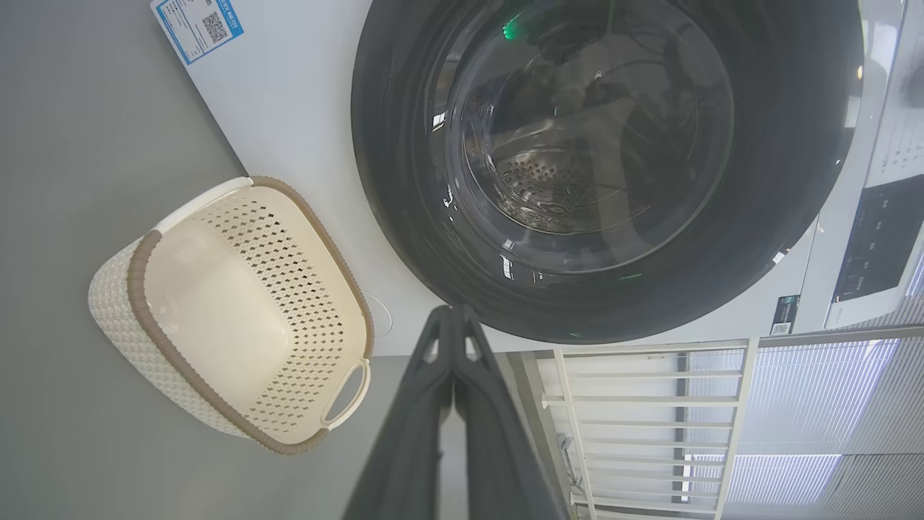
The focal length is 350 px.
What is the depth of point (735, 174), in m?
0.326
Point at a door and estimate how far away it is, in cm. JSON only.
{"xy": [405, 144], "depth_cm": 36.8}
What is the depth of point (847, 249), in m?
0.364
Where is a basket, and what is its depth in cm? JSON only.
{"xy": [136, 274], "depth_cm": 24.9}
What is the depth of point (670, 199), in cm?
37.4
